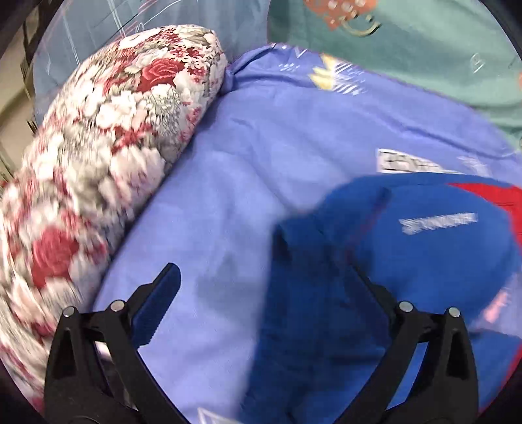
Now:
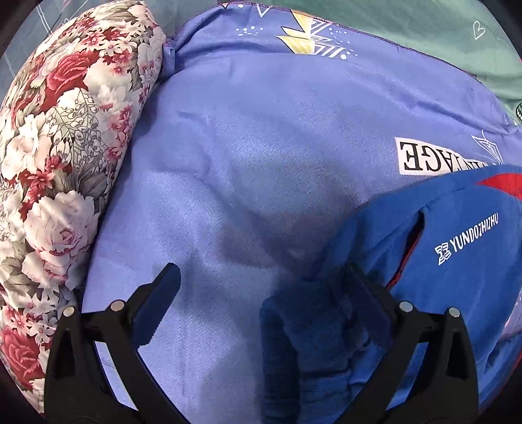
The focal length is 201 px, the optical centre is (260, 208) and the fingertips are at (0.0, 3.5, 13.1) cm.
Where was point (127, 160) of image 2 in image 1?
[190, 146]
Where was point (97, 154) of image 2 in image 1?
[175, 132]
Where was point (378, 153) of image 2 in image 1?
[364, 157]
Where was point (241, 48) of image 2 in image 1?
[281, 81]
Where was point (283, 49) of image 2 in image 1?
[310, 85]
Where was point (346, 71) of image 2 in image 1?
[352, 104]
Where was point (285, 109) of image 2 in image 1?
[306, 126]
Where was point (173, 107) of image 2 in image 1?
[228, 114]
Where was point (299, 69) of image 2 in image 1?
[320, 100]
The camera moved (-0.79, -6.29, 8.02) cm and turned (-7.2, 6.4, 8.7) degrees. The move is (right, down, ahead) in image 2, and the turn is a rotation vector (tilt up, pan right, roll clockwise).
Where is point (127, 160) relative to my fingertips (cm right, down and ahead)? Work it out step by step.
Match in image 1: (190, 146)
Lens distortion: too large to triangulate
Depth by eye ≈ 19.4 cm
Right of the camera ≈ -15.6 cm
Down from the camera ≈ -5.6 cm
From the fingertips = (right, down, depth) - fingertips = (-15.6, -5.6, 19.4) - (0.0, 3.5, 13.1) = (-15.6, -9.1, 6.3) cm
Is that point where the fingertips would close? no
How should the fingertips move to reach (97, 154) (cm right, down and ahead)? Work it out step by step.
Match in image 1: (175, 132)
Lens distortion: too large to triangulate
Depth by eye ≈ 14.0 cm
Right of the camera ≈ -15.6 cm
Down from the camera ≈ -5.2 cm
From the fingertips = (right, down, depth) - fingertips = (-15.6, -5.2, 14.0) - (0.0, 3.5, 13.1) = (-15.6, -8.7, 0.9) cm
Is that point where the fingertips would close? no
